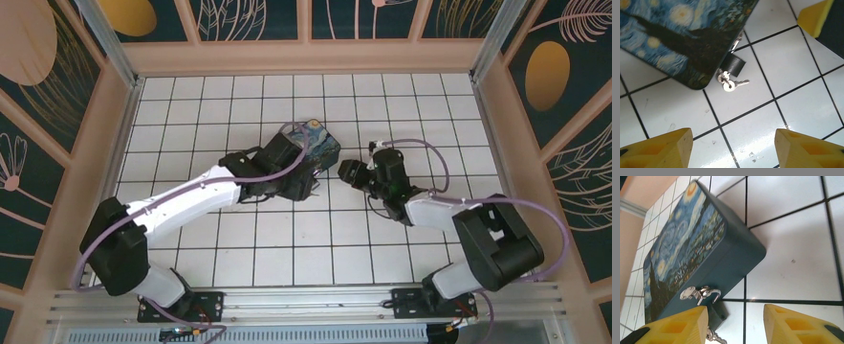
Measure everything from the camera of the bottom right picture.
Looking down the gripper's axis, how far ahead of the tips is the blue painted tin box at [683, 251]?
2.9 in
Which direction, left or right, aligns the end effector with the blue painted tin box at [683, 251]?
Left
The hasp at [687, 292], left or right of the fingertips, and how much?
Left 1.9 in
